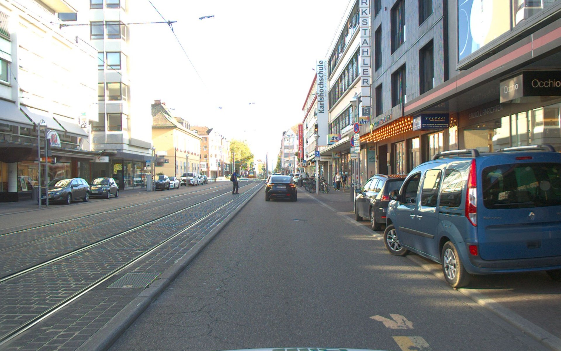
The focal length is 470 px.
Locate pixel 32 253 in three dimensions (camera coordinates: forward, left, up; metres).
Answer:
(9.03, 4.83, -1.48)

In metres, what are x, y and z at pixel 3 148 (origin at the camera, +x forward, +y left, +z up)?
(28.78, 17.20, 1.42)

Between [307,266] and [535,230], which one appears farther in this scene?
[307,266]

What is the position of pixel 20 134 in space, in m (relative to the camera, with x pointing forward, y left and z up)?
(30.32, 17.04, 2.33)

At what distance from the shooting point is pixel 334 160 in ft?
177

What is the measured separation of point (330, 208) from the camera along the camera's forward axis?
21.5 meters

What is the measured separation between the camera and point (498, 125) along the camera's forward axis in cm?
1718

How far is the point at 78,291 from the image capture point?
6.08 m

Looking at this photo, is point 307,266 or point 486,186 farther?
point 307,266

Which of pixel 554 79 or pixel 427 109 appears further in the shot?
pixel 427 109

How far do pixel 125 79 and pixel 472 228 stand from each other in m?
51.9

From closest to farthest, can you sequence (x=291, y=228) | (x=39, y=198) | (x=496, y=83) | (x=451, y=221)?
(x=451, y=221) < (x=496, y=83) < (x=291, y=228) < (x=39, y=198)

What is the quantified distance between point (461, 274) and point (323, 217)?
10.4m

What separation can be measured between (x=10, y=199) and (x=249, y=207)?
18.0 meters

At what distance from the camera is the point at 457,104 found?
14987 mm

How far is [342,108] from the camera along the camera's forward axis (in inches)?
1832

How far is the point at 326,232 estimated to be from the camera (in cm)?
1266

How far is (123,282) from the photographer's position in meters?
6.34

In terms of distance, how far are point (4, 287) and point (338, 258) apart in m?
5.34

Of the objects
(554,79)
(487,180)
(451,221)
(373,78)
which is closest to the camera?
(487,180)

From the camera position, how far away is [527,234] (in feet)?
19.7

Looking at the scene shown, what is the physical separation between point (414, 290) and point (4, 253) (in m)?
7.76

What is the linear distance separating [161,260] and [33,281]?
1.97 m
